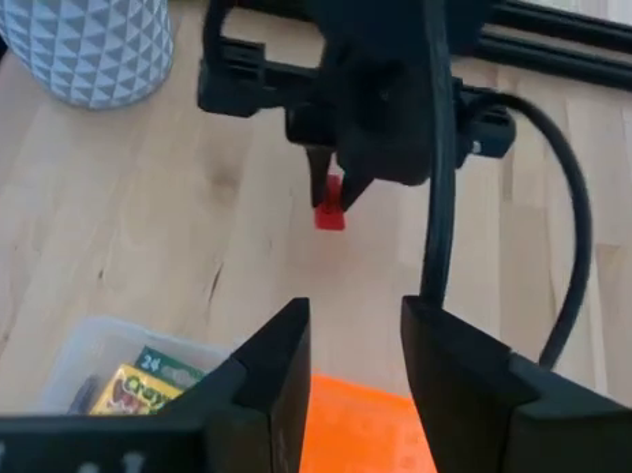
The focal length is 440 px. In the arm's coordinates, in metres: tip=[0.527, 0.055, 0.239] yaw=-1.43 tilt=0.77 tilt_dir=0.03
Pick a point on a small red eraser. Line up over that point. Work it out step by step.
Small red eraser: pixel (328, 211)
Where the gripper would land: (298, 396)
Error right in the picture ≈ 0.012 m
Error up in the picture ≈ 0.113 m
Picture right, in the arm's axes = (cos(yaw), sin(yaw)) = (cos(-1.43), sin(-1.43)) = (0.140, -0.990)
Picture up, in the arm's axes = (-sin(yaw), cos(yaw)) = (0.990, 0.140)
Move = error right × picture right + error up × picture up = 0.012 × (0.140, -0.990) + 0.113 × (0.990, 0.140) = (0.114, 0.004) m
Goal = tip + move = (0.527, 0.055) + (0.114, 0.004) = (0.641, 0.059) m
Length of the move = √(0.114² + 0.004²) = 0.114 m
Lined up to begin with (within 0.02 m)? 0.114 ≥ 0.02, so no
